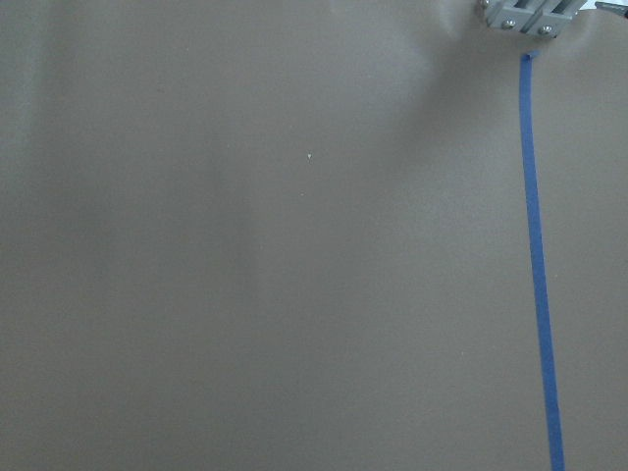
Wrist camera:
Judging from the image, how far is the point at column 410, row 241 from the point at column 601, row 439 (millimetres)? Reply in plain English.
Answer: From the point at column 410, row 241 to the point at column 601, row 439 it is 185 mm.
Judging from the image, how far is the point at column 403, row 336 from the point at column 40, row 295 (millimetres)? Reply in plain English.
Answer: From the point at column 403, row 336 to the point at column 40, row 295 it is 230 mm.
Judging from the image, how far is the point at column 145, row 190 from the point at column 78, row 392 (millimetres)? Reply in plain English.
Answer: From the point at column 145, row 190 to the point at column 78, row 392 it is 129 mm.
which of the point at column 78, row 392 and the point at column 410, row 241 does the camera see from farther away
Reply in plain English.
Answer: Of the point at column 78, row 392 and the point at column 410, row 241, the one sitting further away is the point at column 410, row 241.
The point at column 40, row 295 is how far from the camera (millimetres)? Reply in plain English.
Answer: The point at column 40, row 295 appears at a camera distance of 278 mm.
